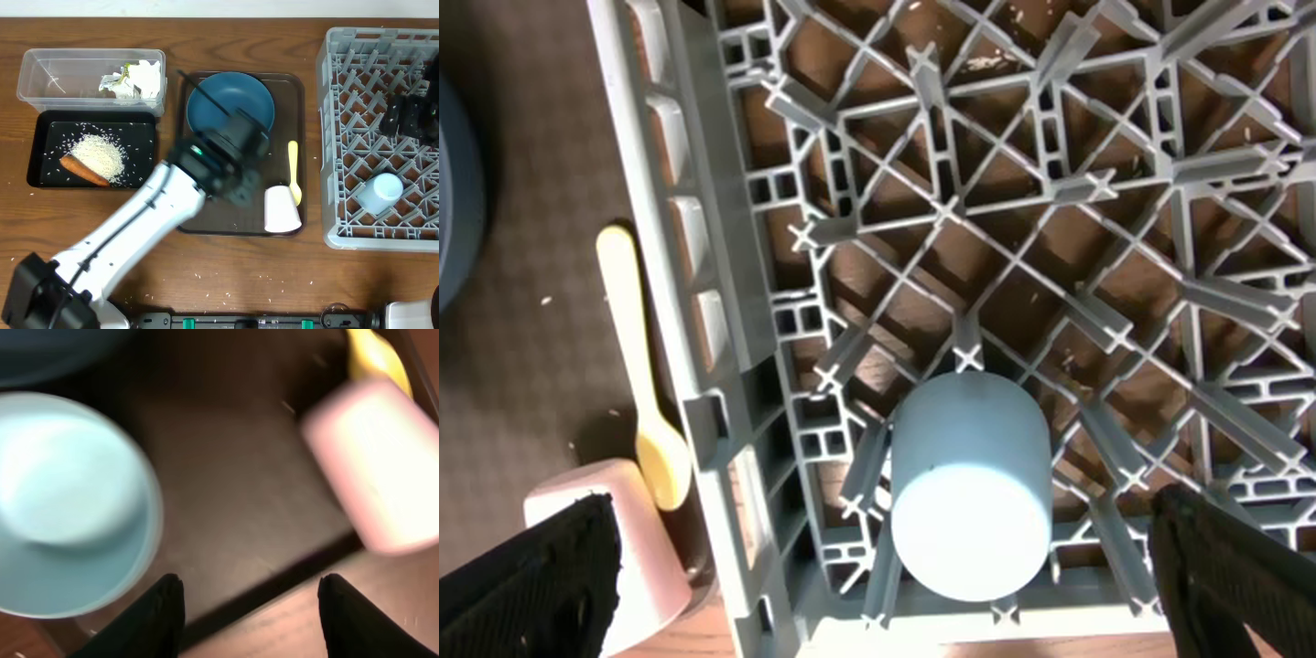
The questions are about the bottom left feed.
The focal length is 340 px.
Between the brown tray at x=257, y=493 and the white bowl at x=35, y=503, the closer to the fingers is the brown tray.
The distance from the fingertips to the yellow spoon at x=364, y=339 is 18.0 cm.
The approach depth from the fingertips to the pink cup at x=396, y=468 is about 8.6 cm.
In the photo, the pink cup at x=396, y=468 is found to the right of the gripper.
